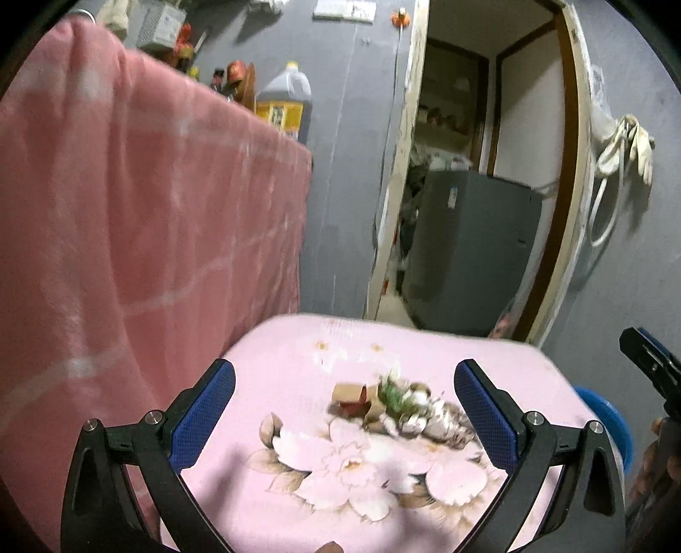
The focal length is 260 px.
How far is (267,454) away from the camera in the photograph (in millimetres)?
151

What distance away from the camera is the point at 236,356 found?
25.1cm

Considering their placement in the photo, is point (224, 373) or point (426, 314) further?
point (426, 314)

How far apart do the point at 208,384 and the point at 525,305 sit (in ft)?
3.890

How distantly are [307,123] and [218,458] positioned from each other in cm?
67.3

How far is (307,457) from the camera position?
0.154 m

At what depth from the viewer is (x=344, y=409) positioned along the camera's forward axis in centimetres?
19.1

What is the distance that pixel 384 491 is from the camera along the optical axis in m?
0.134

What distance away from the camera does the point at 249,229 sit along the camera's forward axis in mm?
271

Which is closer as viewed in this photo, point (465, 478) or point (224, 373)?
point (224, 373)

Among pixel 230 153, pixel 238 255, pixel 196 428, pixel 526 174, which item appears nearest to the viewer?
pixel 196 428

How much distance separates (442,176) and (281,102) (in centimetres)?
94.1

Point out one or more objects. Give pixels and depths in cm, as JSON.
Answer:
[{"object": "pink table cloth", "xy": [425, 344], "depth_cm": 33.2}]

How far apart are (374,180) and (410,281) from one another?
974 millimetres

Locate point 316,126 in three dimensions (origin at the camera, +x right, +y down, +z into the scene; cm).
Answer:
(-6.8, -41.2, 57.6)

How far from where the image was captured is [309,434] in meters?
0.173

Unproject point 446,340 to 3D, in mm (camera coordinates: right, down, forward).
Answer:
(149, 76, 350)

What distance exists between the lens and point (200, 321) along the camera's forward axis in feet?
0.646
